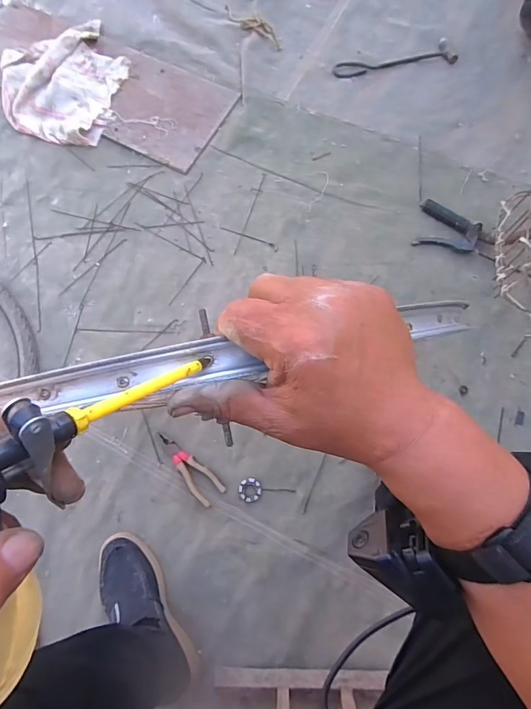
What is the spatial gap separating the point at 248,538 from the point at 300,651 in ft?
0.63

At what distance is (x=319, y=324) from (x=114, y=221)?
2.832 feet

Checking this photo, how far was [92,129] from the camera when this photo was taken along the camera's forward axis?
97.0 centimetres

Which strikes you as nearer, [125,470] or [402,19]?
[125,470]

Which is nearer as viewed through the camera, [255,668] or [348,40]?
[255,668]

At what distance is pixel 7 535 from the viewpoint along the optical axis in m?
0.15

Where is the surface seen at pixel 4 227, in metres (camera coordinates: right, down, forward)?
(-0.596, -0.289, 0.931)

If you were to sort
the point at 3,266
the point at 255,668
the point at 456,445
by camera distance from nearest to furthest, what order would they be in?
the point at 456,445
the point at 255,668
the point at 3,266

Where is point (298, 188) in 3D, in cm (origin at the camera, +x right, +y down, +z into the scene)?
(7.4, -37.8, 92.9)

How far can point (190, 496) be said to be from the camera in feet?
2.50

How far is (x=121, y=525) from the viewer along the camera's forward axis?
75.3cm

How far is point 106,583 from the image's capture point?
0.70m

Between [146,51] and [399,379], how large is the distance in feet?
3.91

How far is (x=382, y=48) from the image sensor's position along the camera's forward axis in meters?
1.02

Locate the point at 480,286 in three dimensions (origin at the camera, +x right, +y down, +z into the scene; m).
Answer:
(0.448, -0.141, 0.851)

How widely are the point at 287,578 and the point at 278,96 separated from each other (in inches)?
41.61

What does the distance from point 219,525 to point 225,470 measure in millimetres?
97

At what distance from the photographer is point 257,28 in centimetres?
103.1

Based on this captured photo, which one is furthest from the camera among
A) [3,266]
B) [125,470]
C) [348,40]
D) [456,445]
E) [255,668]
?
[348,40]

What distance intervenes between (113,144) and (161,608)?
993 mm

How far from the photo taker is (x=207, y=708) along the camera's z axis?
2.107ft

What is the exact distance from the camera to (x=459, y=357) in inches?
31.81

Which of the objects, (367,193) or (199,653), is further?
(367,193)
